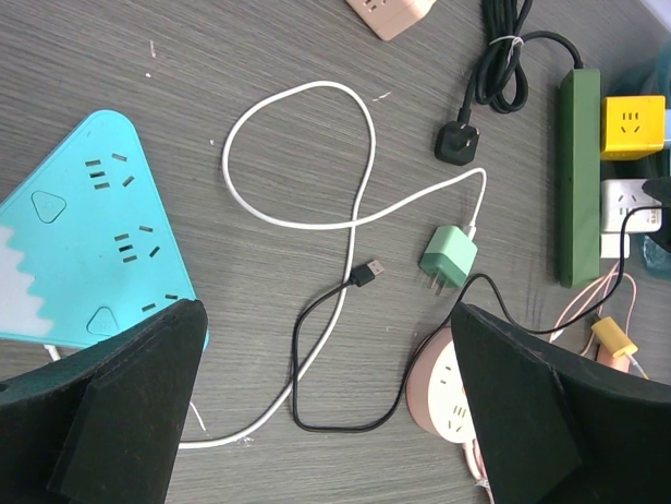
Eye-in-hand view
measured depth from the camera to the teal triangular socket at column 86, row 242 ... 22.1cm
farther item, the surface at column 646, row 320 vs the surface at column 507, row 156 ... The surface at column 646, row 320
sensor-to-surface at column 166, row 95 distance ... 27.8cm
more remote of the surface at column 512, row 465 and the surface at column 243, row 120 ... The surface at column 243, row 120
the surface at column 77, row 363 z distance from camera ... 8.8cm
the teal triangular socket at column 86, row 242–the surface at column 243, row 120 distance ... 13.7cm
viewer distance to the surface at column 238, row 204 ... 30.3cm
